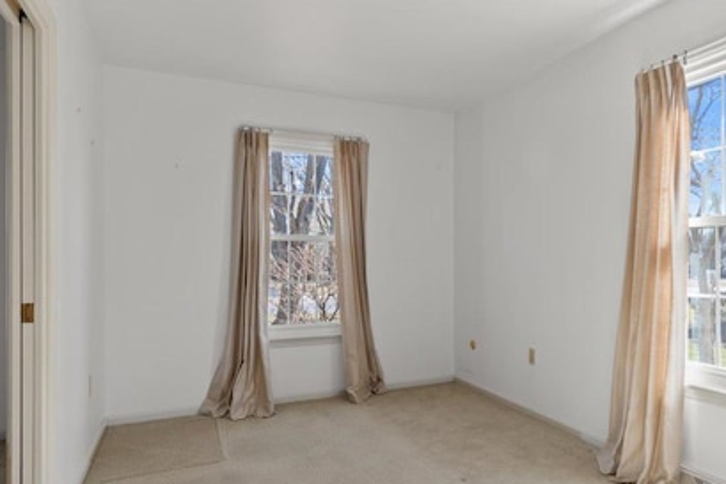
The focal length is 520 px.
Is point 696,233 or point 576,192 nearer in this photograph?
point 696,233

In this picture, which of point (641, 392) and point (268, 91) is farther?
point (268, 91)

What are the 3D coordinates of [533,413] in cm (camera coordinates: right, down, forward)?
(127, 127, 371)

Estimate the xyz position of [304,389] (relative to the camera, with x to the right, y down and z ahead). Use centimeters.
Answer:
(-46, 124, 446)

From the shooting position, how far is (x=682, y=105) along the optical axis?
2.51 m

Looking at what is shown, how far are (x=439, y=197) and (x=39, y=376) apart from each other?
3.47m

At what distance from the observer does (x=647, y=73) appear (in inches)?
106

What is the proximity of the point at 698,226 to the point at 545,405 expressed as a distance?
1698mm

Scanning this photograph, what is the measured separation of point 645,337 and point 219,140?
132 inches

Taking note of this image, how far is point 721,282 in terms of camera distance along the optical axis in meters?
2.43

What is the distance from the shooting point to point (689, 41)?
99.4 inches

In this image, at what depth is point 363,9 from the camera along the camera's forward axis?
9.80 ft

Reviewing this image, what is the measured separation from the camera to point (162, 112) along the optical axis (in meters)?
4.16

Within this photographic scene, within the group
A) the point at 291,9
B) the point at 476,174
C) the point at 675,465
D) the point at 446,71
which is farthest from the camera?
the point at 476,174

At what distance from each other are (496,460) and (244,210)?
259 centimetres

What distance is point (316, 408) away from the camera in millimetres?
4195

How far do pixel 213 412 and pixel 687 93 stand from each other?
3.82m

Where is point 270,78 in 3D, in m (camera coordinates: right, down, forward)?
(-0.68, -1.26, 4.21)

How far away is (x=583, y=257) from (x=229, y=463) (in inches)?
98.3

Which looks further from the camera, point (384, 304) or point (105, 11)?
point (384, 304)

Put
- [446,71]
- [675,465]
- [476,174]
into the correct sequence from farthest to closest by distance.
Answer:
1. [476,174]
2. [446,71]
3. [675,465]

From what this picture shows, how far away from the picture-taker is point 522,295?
3888mm

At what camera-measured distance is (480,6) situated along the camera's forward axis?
2.87 metres
